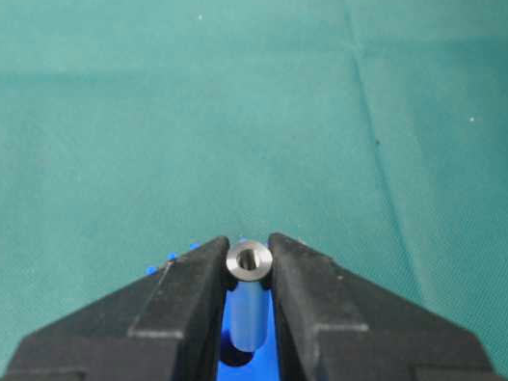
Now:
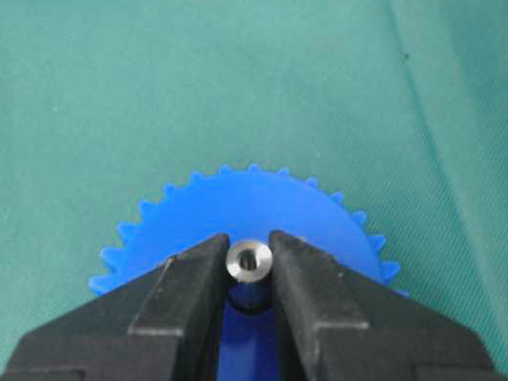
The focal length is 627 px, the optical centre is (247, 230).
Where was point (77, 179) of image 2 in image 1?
[95, 240]
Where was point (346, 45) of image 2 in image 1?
[327, 132]
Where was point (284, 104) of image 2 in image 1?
[272, 181]
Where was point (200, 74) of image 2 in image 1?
[202, 153]
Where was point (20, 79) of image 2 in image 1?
[50, 152]
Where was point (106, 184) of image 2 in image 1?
[119, 245]
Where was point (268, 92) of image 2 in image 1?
[259, 170]
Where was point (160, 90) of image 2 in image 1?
[168, 166]
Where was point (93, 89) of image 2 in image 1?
[111, 163]
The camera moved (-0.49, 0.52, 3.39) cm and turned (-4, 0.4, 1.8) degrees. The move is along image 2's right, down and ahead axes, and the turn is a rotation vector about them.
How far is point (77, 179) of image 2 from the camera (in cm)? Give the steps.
Match in image 1: (95, 240)
Lens distortion: small
With the camera's turn undone = (95, 240) rotated by (4, -0.4, -1.8) degrees = (90, 201)
Disparity in y = 201 - 179 = 22 px
Pixels from centre = 201 - 230 = -29 px
Depth = (focal length * move down - pixels from centre * move ahead) / disparity = (627 * 0.52 - (-29) * 3.39) / 22 = (326.04 - (-98.31)) / 22 = 424.35 / 22 = 19.3 cm
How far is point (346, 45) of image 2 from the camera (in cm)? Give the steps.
Match in image 1: (327, 132)
Lens distortion: small
With the camera's turn undone = (327, 132) rotated by (4, -0.4, -1.8) degrees = (320, 84)
Disparity in y = 84 - 45 = 39 px
Pixels from centre = 84 - 230 = -146 px
Depth = (focal length * move down - pixels from centre * move ahead) / disparity = (627 * 0.52 - (-146) * 3.39) / 39 = (326.04 - (-494.94)) / 39 = 820.98 / 39 = 21.1 cm
